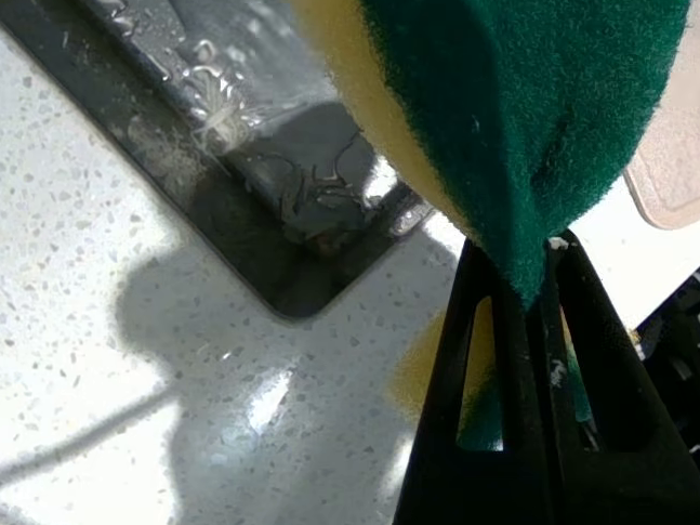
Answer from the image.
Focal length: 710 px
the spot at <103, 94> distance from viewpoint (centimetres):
50.7
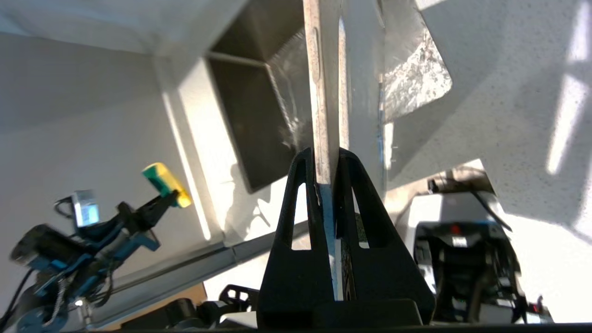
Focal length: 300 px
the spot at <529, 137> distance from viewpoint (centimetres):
34.7
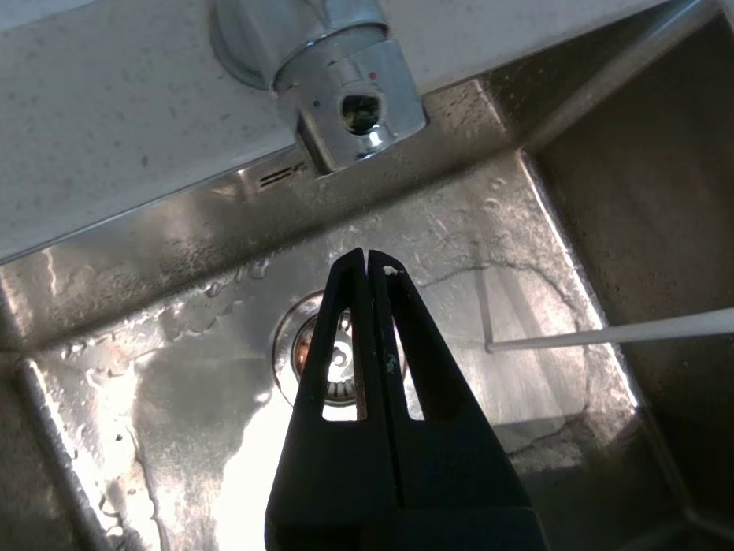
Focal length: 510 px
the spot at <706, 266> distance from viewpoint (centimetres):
38.3
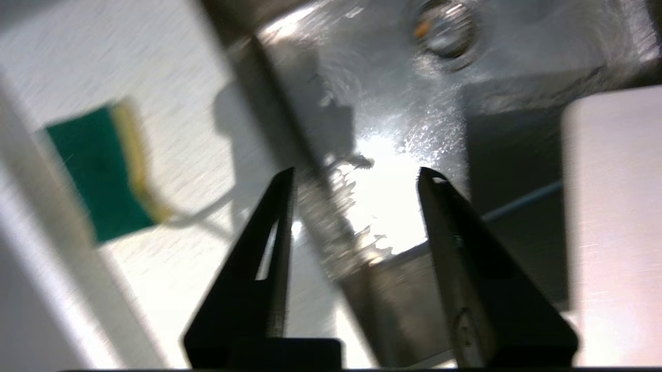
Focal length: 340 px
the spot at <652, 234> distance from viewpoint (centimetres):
26.5
